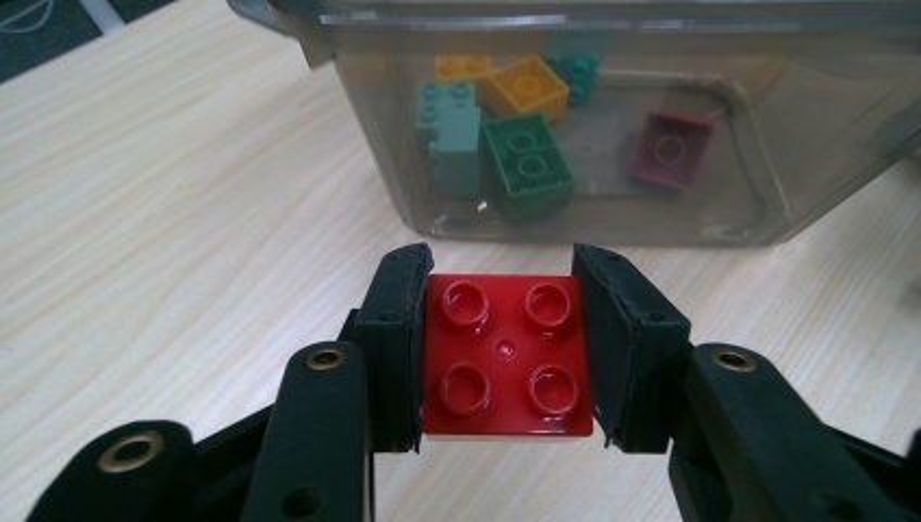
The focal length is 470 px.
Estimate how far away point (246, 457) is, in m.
0.07
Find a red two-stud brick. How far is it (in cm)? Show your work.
Position in the image: (507, 368)
Edges: (507, 432), (509, 276)
Apparent size = sqrt((509 - 507)**2 + (432 - 276)**2) = 156 px
Actual size ~ 3.2 cm
Distance = focal length * actual size / apparent size = 470 * 3.2 / 156 = 9.6 cm
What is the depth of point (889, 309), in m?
0.21
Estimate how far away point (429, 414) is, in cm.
8.7
